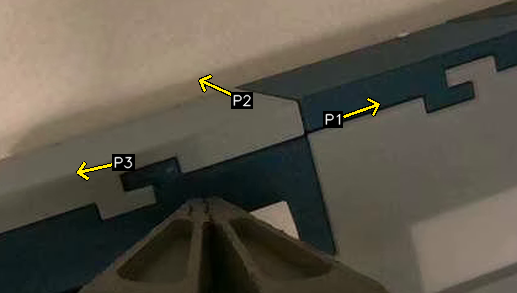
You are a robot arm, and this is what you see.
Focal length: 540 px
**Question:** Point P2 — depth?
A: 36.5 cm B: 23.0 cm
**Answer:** B

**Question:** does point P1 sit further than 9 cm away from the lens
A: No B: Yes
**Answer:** B

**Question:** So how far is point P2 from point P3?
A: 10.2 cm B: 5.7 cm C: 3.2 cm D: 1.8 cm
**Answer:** A

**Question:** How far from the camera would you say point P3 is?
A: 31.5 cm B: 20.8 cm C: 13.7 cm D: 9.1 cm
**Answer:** C

